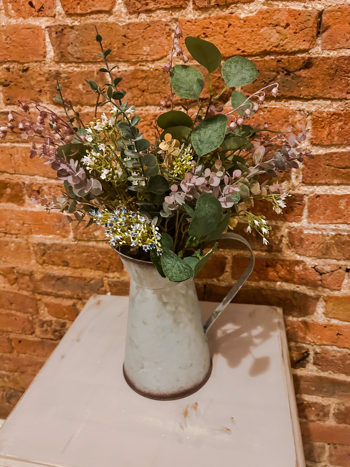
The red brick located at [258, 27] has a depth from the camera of 0.671 m.
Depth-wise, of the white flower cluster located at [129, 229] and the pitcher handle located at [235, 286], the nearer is the white flower cluster.
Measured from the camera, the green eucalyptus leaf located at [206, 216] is 0.493 m away.
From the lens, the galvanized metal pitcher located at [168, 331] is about 0.615 m away.
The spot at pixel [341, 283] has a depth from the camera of 0.784 m.
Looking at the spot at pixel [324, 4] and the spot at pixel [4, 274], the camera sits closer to the spot at pixel [324, 4].
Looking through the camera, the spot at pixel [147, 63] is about 0.722 m away.
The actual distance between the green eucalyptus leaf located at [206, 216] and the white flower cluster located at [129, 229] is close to 0.108 m.
